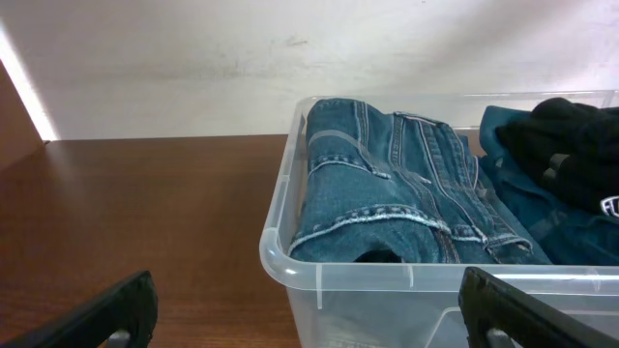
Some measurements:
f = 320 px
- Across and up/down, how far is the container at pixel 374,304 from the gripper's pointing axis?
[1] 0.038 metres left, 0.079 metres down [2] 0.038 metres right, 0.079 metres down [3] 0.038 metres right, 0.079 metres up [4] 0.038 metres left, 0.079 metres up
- 2
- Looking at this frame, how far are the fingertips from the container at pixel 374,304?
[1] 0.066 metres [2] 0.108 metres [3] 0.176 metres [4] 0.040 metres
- 2
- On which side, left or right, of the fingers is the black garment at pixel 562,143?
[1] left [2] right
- 2
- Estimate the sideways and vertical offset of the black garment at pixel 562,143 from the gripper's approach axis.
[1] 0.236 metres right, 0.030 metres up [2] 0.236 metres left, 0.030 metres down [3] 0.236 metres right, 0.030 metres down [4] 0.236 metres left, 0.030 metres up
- 3
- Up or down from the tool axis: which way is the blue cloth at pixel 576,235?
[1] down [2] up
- 1
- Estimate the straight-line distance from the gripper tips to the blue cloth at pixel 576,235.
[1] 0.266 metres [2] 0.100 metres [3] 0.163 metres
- 1
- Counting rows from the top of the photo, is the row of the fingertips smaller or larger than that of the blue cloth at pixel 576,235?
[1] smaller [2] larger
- 2
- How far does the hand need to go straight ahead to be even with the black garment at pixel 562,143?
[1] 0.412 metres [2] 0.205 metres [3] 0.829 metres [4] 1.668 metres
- 2
